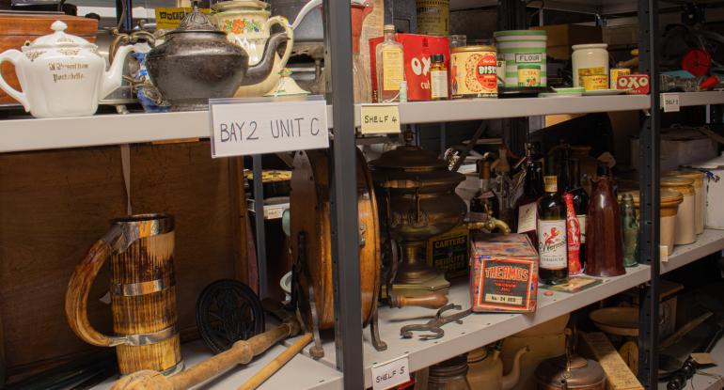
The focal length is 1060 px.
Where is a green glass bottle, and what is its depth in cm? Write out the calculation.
Location: (629, 230)
Edges: (626, 194), (631, 266)
Size in pixels = sqrt((631 - 626)**2 + (266 - 194)**2) = 72 px
Real size ~ 18.5 cm
Depth = focal length * real size / size in pixels = 1060 * 18.5 / 72 = 272.4 cm
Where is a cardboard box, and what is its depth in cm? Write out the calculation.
Location: (503, 273)
Edges: (495, 234), (511, 312)
Size in pixels = sqrt((511 - 495)**2 + (312 - 234)**2) = 80 px
Real size ~ 17.4 cm
Depth = focal length * real size / size in pixels = 1060 * 17.4 / 80 = 230.6 cm
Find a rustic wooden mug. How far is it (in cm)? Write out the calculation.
Location: (133, 293)
Edges: (129, 216), (136, 370)
Size in pixels = sqrt((136 - 129)**2 + (370 - 216)**2) = 154 px
Real size ~ 28.2 cm
Depth = focal length * real size / size in pixels = 1060 * 28.2 / 154 = 194.1 cm
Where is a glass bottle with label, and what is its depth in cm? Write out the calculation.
Location: (552, 229)
Edges: (550, 155), (553, 284)
Size in pixels = sqrt((553 - 550)**2 + (284 - 155)**2) = 129 px
Real size ~ 30.9 cm
Depth = focal length * real size / size in pixels = 1060 * 30.9 / 129 = 253.9 cm
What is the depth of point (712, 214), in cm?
315.5
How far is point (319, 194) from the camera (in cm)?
208.5
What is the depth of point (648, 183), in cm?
270.3
